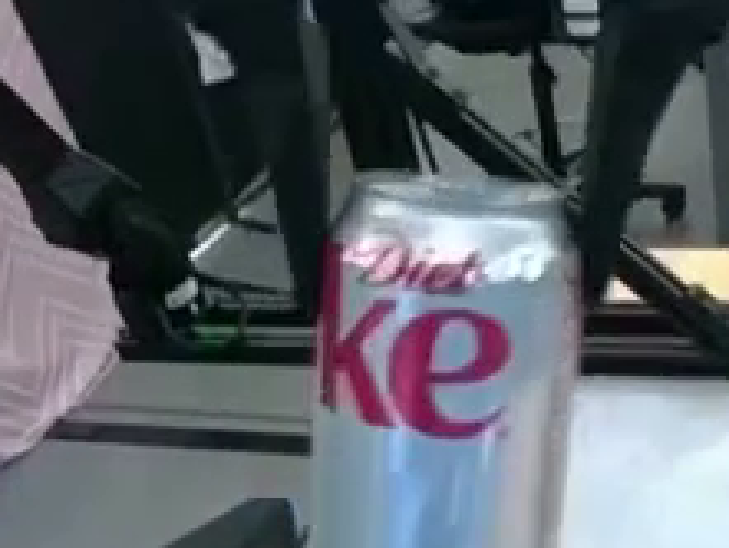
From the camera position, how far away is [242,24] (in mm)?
240

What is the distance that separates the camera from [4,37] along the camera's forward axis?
261.0 centimetres

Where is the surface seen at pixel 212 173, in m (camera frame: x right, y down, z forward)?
(-0.422, -0.287, 3.319)

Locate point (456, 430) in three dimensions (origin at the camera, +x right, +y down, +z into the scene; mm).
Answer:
(22, 36, 248)

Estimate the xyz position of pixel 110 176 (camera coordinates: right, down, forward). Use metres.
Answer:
(-0.180, -0.069, 0.846)

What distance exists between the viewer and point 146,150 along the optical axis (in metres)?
3.059

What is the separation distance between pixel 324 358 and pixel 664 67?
4.20 inches

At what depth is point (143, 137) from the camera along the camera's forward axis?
3052 mm

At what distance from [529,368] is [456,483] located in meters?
0.033

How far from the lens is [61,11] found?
281.9 centimetres

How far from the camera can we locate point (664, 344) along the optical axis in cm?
71.8

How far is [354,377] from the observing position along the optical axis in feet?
0.834

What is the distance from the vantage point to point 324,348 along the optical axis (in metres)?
0.262

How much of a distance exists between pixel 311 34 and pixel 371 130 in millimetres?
453

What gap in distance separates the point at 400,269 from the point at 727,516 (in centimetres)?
40.9

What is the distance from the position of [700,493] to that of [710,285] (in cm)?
24.3

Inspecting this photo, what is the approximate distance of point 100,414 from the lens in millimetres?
2541

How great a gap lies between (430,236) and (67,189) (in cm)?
63.7
